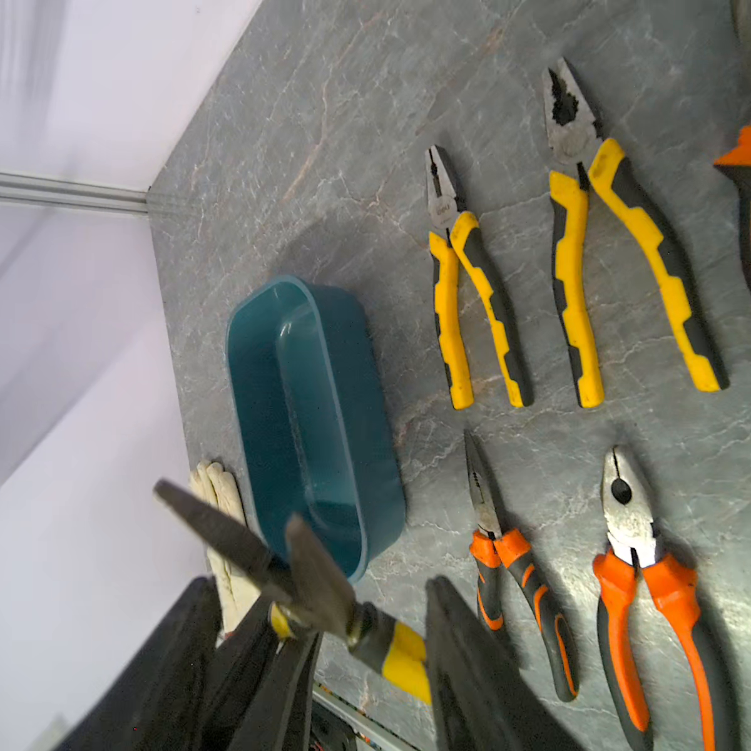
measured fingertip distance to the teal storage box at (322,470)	14 inches
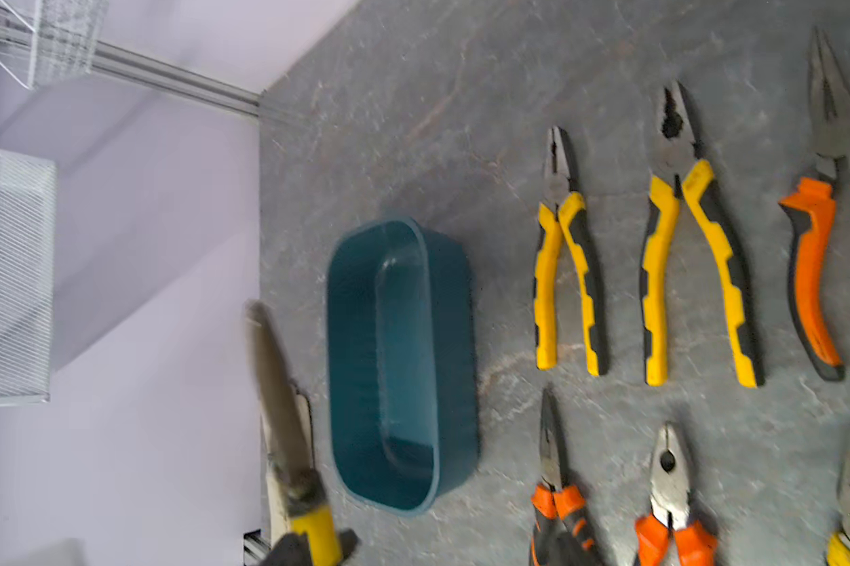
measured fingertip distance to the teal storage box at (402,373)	15 inches
